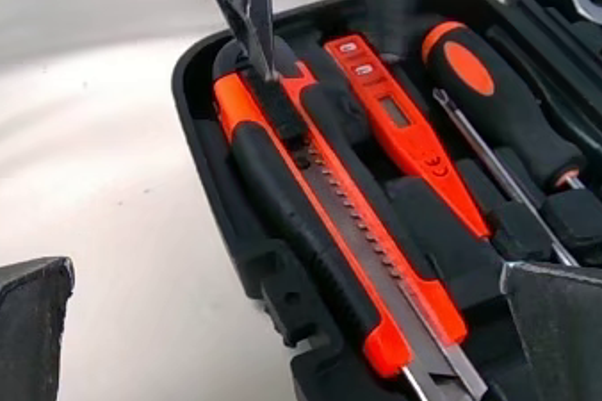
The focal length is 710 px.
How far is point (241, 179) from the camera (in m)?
0.237
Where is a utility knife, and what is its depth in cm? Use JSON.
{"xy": [330, 212], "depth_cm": 22.4}
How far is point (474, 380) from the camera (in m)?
0.195
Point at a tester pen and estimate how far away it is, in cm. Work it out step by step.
Location: (392, 132)
Edge pixels: (387, 151), (429, 125)
Apparent size = √((429 − 387)² + (151 − 125)²) = 49 px
Actual size ≈ 1.8 cm
Depth = focal length × actual size ÷ apparent size = 710 × 1.8 ÷ 49 = 26.1 cm
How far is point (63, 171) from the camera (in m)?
0.266
